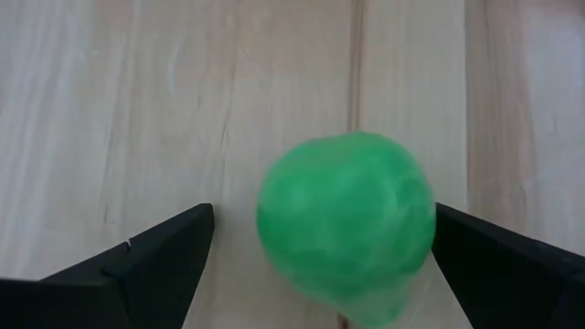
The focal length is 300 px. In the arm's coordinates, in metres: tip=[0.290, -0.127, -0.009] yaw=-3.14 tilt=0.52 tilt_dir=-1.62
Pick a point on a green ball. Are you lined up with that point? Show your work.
Green ball: pixel (345, 223)
Spot straight below the gripper: (322, 219)
Gap right in the image ≈ 0.002 m
Gap up in the image ≈ -0.001 m
Image right, in the arm's axes = (cos(yaw), sin(yaw)) = (cos(-3.14), sin(-3.14)) = (-1.000, -0.002)
Image up, in the arm's axes = (-sin(yaw), cos(yaw)) = (0.002, -1.000)
Move = gap right * image right + gap up * image up = 0.002 * (-1.000, -0.002) + (-0.001) * (0.002, -1.000) = (-0.002, 0.001) m
New position = tip + move = (0.290, -0.127) + (-0.002, 0.001) = (0.288, -0.126) m
Distance to move = sqrt((-0.002)^2 + 0.001^2) = 0.002 m
Lined up (within 0.02 m)? 0.002 < 0.02, so yes
